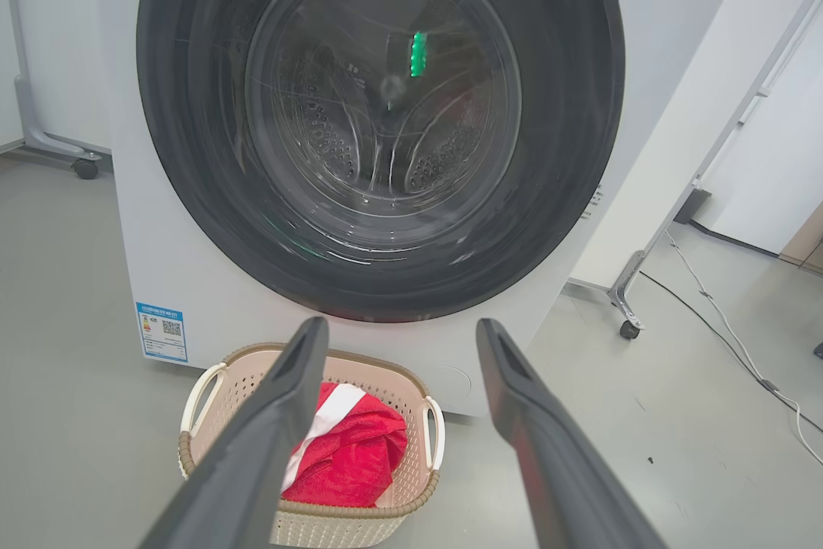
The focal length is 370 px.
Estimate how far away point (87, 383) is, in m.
0.483
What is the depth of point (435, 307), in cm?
47.5
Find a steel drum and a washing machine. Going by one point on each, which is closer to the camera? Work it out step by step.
Steel drum: at (378, 145), depth ≈ 44.8 cm
Washing machine: at (172, 275), depth ≈ 50.2 cm
Comparison: 44.8 < 50.2
Closer to the camera: steel drum
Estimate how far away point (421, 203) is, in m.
0.472
